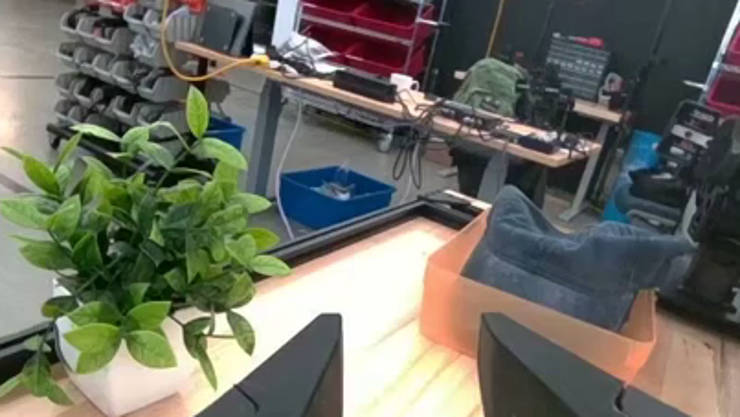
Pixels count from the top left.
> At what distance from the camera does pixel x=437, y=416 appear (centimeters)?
The depth is 40.6 centimeters.
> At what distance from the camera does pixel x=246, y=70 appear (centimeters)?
The depth is 283.2 centimeters.
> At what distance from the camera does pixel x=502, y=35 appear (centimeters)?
The depth is 489.4 centimeters.
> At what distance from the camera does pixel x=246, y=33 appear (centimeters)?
The depth is 286.3 centimeters.
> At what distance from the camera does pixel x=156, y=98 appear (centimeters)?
The depth is 312.2 centimeters.
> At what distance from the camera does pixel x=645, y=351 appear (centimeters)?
The depth is 43.7 centimeters.
